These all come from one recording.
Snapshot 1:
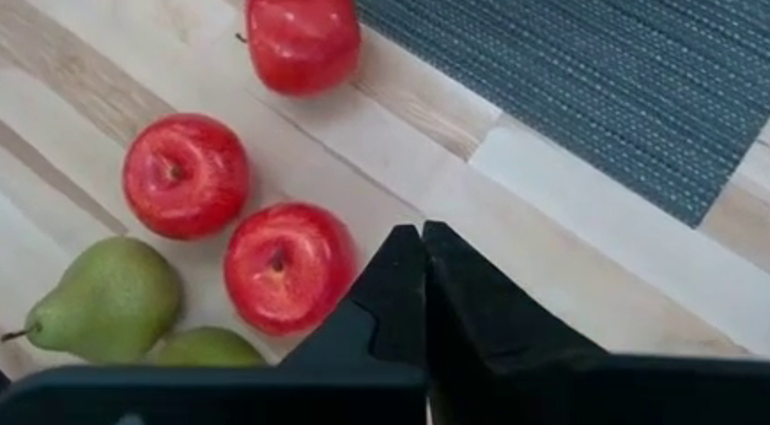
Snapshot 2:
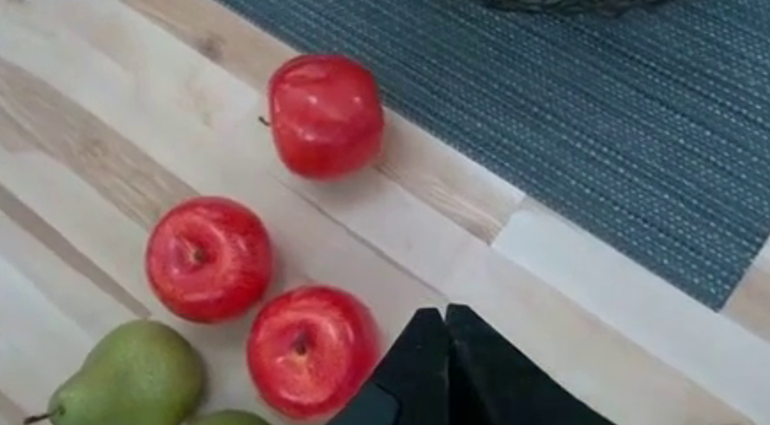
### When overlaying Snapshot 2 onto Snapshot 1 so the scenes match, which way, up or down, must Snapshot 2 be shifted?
Up

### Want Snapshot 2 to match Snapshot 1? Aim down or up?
Down

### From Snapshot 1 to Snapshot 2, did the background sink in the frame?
Yes

